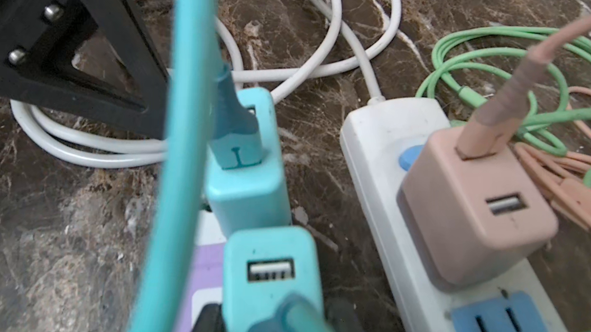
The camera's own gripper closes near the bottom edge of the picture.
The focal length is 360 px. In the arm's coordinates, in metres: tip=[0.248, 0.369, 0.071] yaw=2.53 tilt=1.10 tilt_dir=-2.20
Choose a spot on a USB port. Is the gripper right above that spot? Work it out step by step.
USB port: pixel (261, 270)
Where the gripper would land: (273, 322)
Offset right in the image ~ -0.003 m
Offset up in the image ~ 0.010 m
Image right, in the arm's axes = (cos(yaw), sin(yaw)) = (cos(2.53), sin(2.53)) = (-0.819, 0.574)
Image up, in the arm's axes = (-sin(yaw), cos(yaw)) = (-0.574, -0.819)
Move = offset right * image right + offset up * image up = -0.003 * (-0.819, 0.574) + 0.010 * (-0.574, -0.819) = (-0.003, -0.010) m
Target = tip + move = (0.248, 0.369) + (-0.003, -0.010) = (0.245, 0.359) m
Distance to move = sqrt((-0.003)**2 + (-0.010)**2) = 0.010 m
Lined up (within 0.02 m)? 0.010 < 0.02, so yes
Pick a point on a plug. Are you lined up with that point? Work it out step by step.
Plug: pixel (480, 213)
Where the gripper would land: (273, 322)
Offset right in the image ~ 0.060 m
Offset up in the image ~ 0.025 m
Image right, in the arm's axes = (cos(yaw), sin(yaw)) = (cos(2.53), sin(2.53)) = (-0.819, 0.574)
Image up, in the arm's axes = (-sin(yaw), cos(yaw)) = (-0.574, -0.819)
Move = offset right * image right + offset up * image up = 0.060 * (-0.819, 0.574) + 0.025 * (-0.574, -0.819) = (-0.063, 0.014) m
Target = tip + move = (0.248, 0.369) + (-0.063, 0.014) = (0.185, 0.383) m
Distance to move = sqrt((-0.063)**2 + 0.014**2) = 0.065 m
Lined up (within 0.02 m)? 0.065 >= 0.02, so no
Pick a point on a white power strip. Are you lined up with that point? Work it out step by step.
White power strip: pixel (388, 127)
Where the gripper would land: (273, 322)
Offset right in the image ~ 0.059 m
Offset up in the image ~ 0.087 m
Image right, in the arm's axes = (cos(yaw), sin(yaw)) = (cos(2.53), sin(2.53)) = (-0.819, 0.574)
Image up, in the arm's axes = (-sin(yaw), cos(yaw)) = (-0.574, -0.819)
Move = offset right * image right + offset up * image up = 0.059 * (-0.819, 0.574) + 0.087 * (-0.574, -0.819) = (-0.098, -0.037) m
Target = tip + move = (0.248, 0.369) + (-0.098, -0.037) = (0.150, 0.332) m
Distance to move = sqrt((-0.098)**2 + (-0.037)**2) = 0.105 m
Lined up (within 0.02 m)? 0.105 >= 0.02, so no
